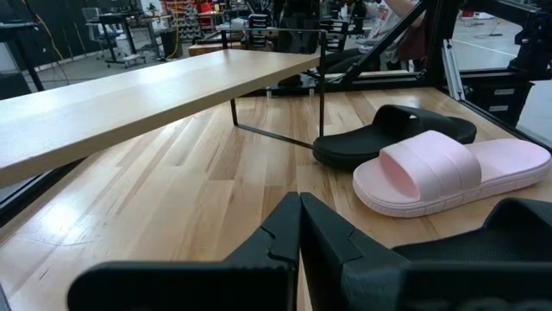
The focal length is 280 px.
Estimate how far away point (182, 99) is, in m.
0.253
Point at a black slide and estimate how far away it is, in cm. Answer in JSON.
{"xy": [341, 150], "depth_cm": 38.7}
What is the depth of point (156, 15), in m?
4.896
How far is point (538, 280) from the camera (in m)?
0.036
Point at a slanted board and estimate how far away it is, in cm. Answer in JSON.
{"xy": [62, 123], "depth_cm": 21.6}
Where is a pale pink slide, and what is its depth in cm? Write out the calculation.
Pixel: (429, 174)
Edges: (441, 134), (461, 204)
Apparent span = sqrt((461 - 441)**2 + (204 - 134)**2) = 73 px
Actual span ~ 8.3 cm
Depth = focal length * actual span / apparent span = 280 * 8.3 / 73 = 31.8 cm
